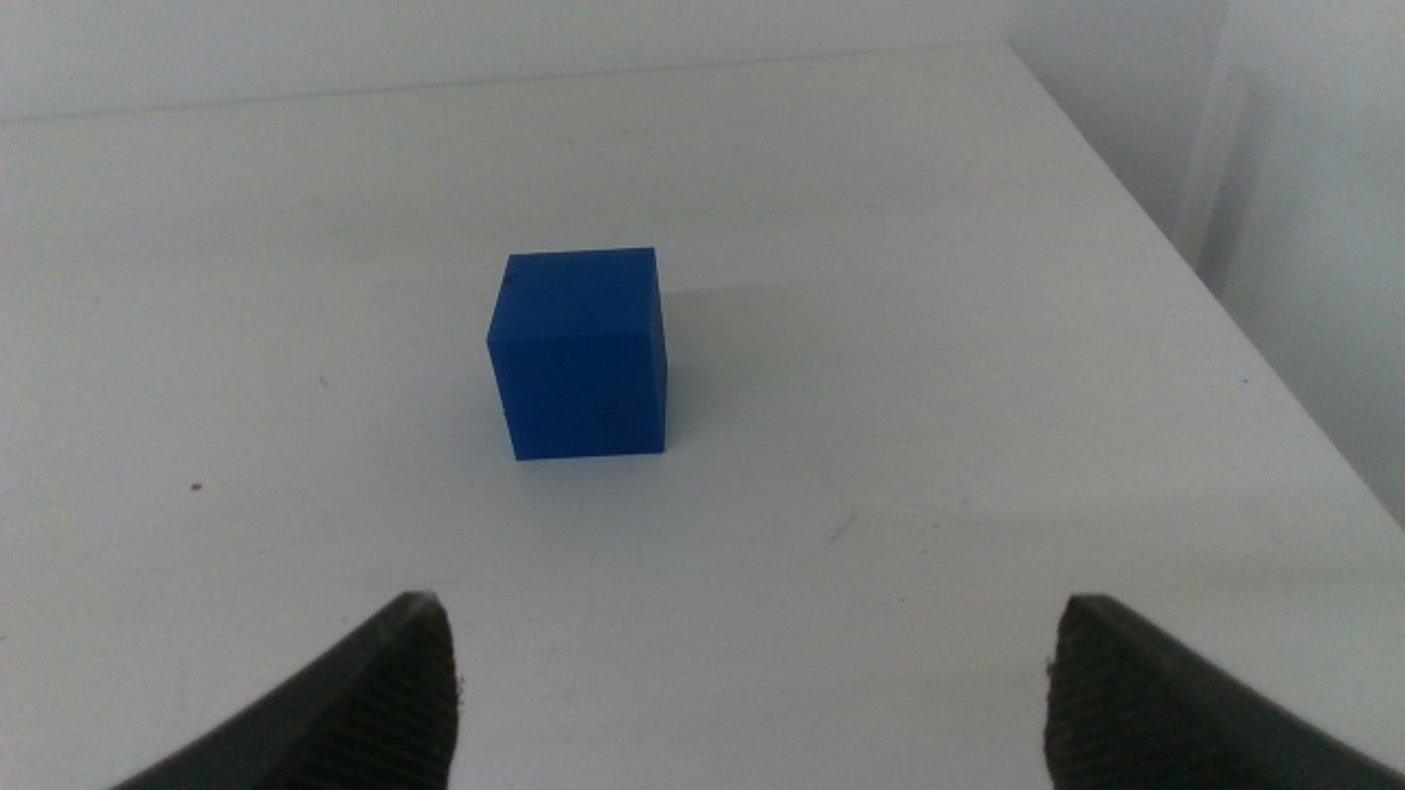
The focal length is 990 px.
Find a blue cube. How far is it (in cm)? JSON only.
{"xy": [576, 350], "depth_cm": 30.3}
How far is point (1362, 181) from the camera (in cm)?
49.1
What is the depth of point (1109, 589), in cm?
27.7
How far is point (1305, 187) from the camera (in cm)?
54.0
